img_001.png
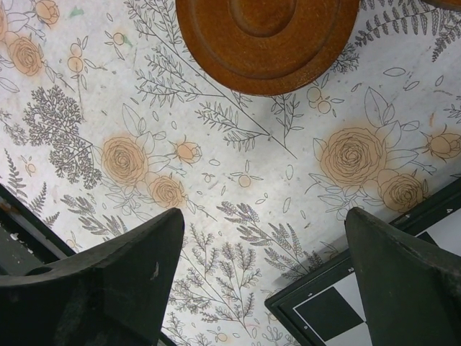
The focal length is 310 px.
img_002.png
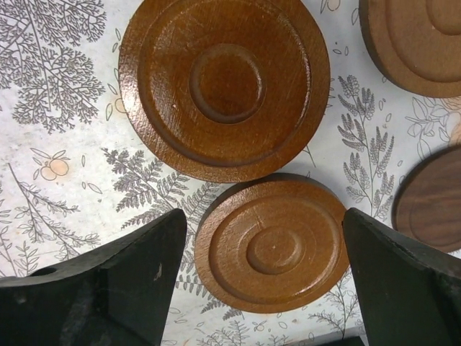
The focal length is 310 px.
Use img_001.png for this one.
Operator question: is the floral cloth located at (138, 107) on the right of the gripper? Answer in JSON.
{"answer": false}
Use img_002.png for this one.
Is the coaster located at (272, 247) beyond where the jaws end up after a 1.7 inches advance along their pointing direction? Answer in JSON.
{"answer": false}
